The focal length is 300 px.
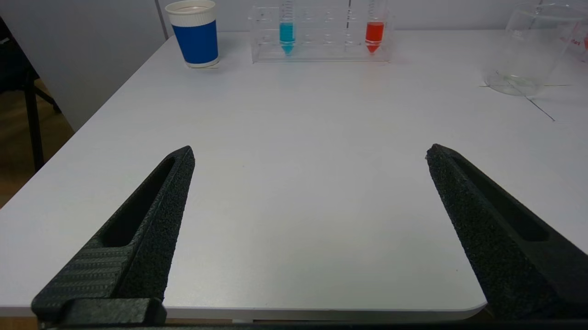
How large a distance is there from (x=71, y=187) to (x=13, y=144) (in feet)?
5.852

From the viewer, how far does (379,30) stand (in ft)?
1.597

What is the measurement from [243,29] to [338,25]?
0.212 metres

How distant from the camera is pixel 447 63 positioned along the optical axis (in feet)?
1.648

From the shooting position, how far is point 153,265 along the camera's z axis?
81mm

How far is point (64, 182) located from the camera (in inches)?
12.10

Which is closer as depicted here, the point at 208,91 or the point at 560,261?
the point at 560,261

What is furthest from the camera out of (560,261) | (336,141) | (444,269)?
(336,141)

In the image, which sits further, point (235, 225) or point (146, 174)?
point (146, 174)

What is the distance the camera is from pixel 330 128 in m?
0.366

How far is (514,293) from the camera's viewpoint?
7.4 centimetres

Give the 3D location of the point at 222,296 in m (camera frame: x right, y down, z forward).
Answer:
(-0.050, 0.097, 0.214)

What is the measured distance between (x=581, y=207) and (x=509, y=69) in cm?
23.9

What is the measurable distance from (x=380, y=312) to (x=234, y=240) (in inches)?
4.91

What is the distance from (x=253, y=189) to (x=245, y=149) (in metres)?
0.065

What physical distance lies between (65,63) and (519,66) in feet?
3.403

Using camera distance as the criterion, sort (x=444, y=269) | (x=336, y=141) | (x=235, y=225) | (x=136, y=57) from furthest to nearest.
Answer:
(x=136, y=57) > (x=336, y=141) > (x=235, y=225) > (x=444, y=269)

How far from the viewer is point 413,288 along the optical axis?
0.704 ft

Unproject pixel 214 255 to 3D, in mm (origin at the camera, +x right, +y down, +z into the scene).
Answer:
(-62, 75, 239)

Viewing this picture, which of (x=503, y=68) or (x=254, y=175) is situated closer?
(x=254, y=175)

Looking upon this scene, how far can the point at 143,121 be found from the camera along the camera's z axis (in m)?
0.389

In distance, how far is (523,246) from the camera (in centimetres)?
7.3

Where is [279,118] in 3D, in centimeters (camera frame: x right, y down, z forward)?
(-1.5, -5.8, 38.5)
